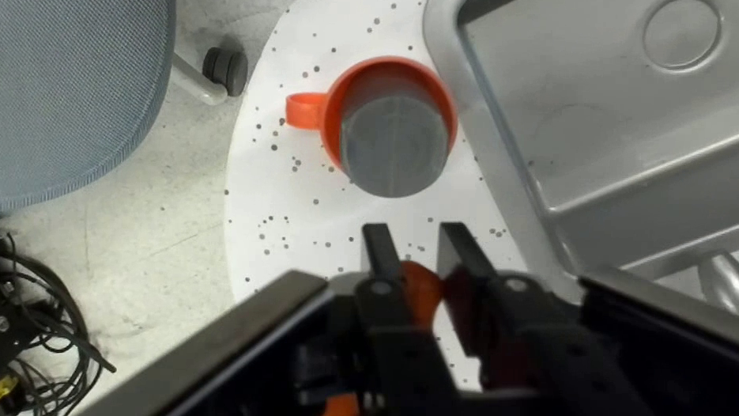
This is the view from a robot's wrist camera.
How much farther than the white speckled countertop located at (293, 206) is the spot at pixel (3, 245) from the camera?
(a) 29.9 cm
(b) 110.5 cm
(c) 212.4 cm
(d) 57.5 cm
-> d
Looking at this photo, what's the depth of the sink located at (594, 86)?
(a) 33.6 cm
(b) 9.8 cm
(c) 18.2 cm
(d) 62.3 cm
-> a
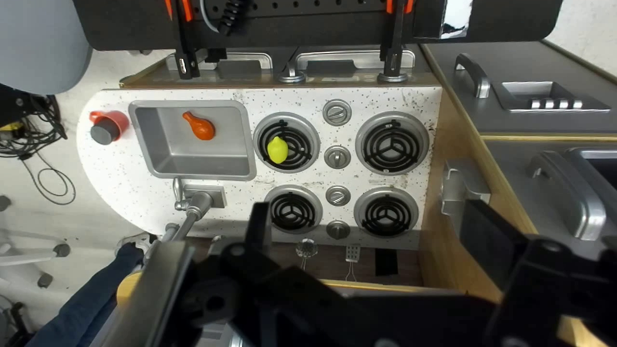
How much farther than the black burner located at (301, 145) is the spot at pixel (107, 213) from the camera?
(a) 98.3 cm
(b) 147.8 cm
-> a
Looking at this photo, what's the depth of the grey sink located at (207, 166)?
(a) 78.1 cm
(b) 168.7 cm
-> a
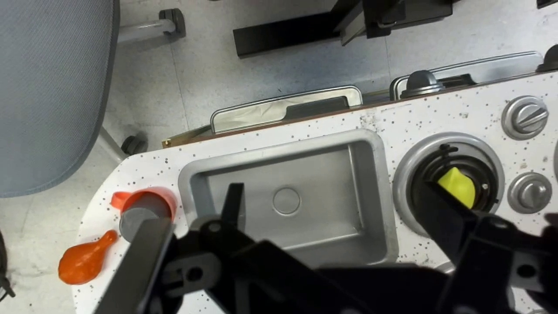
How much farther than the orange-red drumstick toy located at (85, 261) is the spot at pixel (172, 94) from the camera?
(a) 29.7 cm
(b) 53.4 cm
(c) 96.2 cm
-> b
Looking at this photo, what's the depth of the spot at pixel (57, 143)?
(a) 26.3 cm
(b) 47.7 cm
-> b
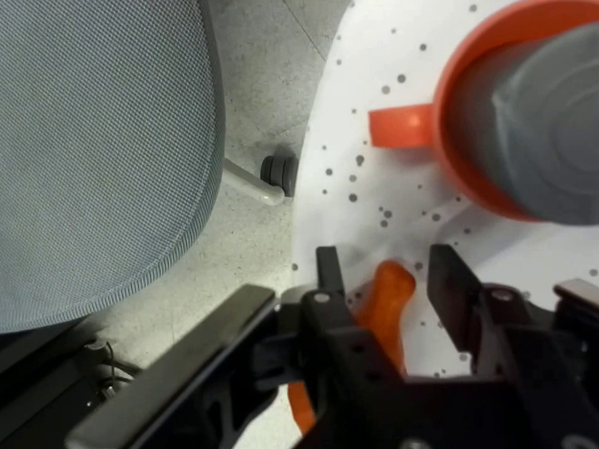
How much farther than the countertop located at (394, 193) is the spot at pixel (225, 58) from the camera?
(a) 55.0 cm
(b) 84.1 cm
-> a
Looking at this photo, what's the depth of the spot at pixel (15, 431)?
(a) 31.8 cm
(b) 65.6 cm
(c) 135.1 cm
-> b
